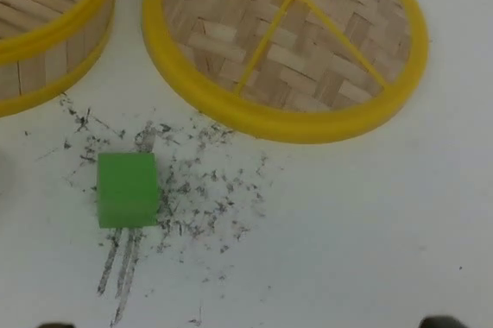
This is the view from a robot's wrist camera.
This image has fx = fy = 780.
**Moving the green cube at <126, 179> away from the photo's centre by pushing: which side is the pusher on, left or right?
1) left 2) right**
2

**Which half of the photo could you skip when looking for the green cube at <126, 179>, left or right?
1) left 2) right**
2

